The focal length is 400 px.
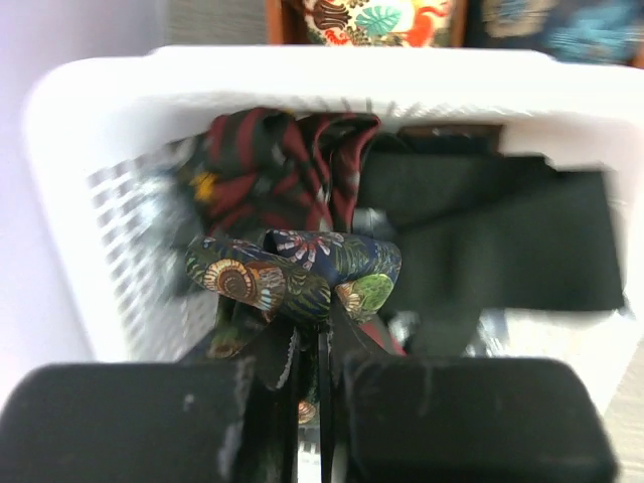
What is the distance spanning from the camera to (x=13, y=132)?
0.555ft

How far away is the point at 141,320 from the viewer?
236 millimetres

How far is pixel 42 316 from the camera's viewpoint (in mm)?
203

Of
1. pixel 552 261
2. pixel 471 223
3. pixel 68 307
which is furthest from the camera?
pixel 68 307

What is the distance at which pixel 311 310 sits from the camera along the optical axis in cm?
11.0

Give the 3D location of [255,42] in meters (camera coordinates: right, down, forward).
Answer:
(-0.042, -0.124, 0.243)

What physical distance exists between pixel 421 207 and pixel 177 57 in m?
0.140

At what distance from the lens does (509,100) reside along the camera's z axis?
0.468 ft

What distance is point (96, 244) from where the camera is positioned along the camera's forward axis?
196 mm

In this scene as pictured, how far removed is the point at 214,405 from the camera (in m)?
0.032

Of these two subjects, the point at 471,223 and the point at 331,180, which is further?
the point at 331,180

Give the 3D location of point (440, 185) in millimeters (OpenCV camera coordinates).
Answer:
(64, -32, 215)

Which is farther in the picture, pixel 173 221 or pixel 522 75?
pixel 173 221

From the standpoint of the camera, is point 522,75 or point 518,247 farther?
point 518,247

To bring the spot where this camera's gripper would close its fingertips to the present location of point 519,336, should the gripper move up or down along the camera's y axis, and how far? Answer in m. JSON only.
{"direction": "down", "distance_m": 0.037}

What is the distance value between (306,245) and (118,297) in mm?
140

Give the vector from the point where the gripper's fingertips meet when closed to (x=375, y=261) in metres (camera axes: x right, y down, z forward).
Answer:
(0.023, -0.012, -0.002)

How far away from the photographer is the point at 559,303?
17.9 centimetres

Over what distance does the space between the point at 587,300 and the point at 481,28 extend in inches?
5.01

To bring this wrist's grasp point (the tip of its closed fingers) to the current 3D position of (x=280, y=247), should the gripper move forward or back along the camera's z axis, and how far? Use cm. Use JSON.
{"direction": "back", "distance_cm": 2.1}

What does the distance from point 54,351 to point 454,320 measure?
22.7cm

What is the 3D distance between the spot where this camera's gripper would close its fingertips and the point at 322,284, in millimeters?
33

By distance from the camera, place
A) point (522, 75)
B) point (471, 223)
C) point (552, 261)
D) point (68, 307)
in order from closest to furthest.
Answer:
point (522, 75)
point (552, 261)
point (471, 223)
point (68, 307)

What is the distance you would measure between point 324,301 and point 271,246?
1.14 inches

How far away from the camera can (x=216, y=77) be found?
0.151m

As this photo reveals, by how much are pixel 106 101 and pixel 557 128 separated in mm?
195

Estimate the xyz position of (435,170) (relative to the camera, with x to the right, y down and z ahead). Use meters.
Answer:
(0.061, -0.040, 0.215)
